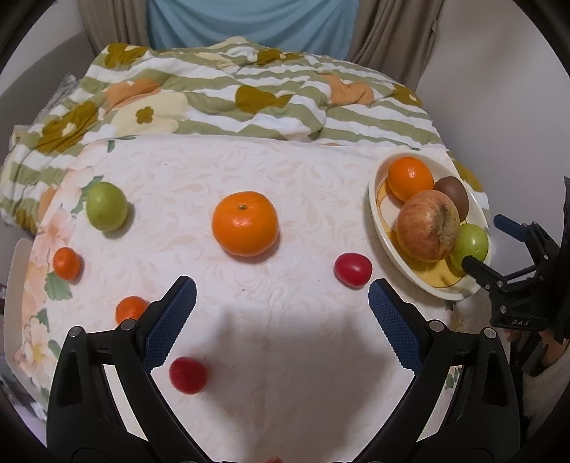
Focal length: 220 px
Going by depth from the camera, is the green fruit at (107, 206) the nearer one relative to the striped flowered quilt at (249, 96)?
Yes
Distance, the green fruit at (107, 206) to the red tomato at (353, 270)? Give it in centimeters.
24.1 cm
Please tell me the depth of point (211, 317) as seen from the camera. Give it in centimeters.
16.8 cm
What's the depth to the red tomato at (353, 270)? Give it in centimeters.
18.0 cm
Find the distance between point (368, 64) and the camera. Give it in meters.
1.013 m
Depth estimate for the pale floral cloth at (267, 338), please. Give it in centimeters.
16.4 cm
